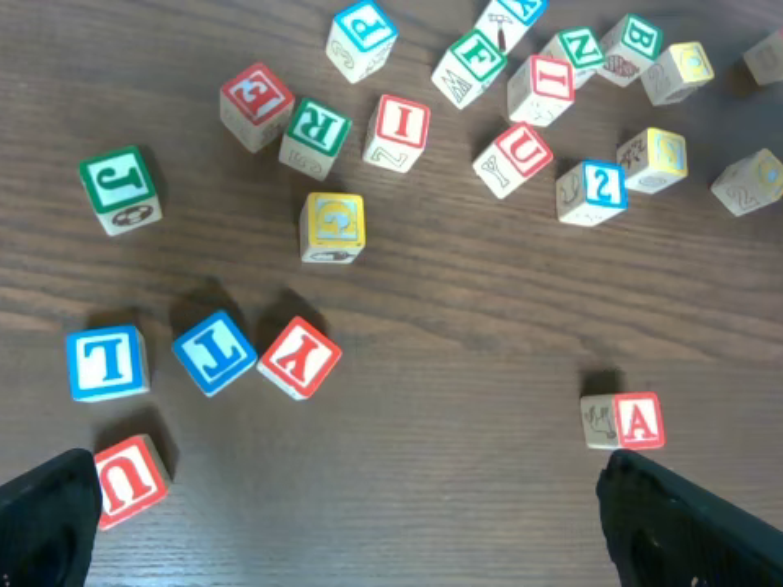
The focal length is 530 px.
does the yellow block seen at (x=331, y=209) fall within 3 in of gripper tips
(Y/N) N
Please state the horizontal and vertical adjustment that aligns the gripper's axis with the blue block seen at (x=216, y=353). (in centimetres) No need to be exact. left by 6 cm, then down by 6 cm
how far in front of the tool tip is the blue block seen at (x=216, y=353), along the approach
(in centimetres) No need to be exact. 14 cm
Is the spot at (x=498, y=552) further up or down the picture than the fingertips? down
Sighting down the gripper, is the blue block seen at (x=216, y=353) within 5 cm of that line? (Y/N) N
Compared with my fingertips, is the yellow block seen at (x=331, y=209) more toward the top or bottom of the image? top
